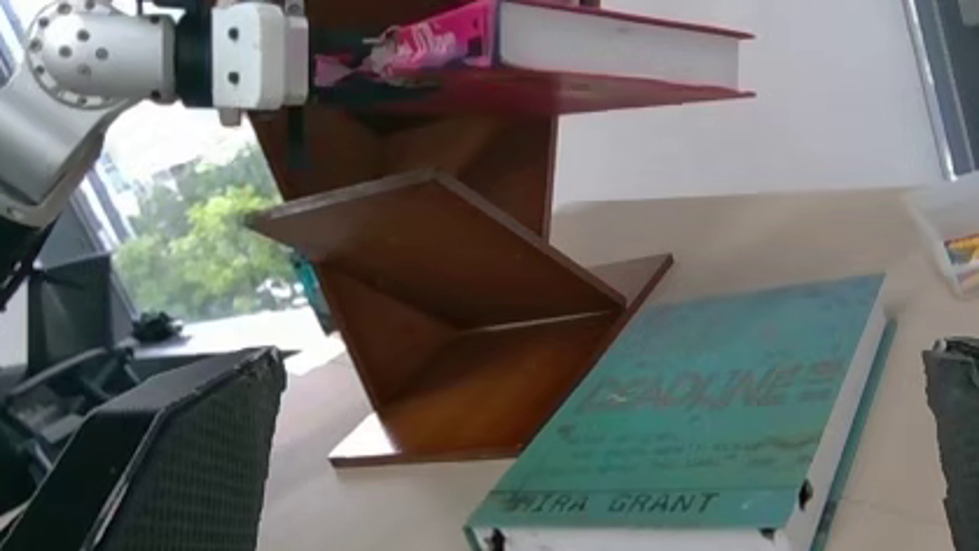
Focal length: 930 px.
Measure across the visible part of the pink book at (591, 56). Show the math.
Actual size ≈ 19.6 cm
Edge pixels: (370, 56), (737, 56)
Size in pixels = 737 − 370 = 367 px
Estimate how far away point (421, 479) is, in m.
0.580
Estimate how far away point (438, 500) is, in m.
0.547
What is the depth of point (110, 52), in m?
0.434
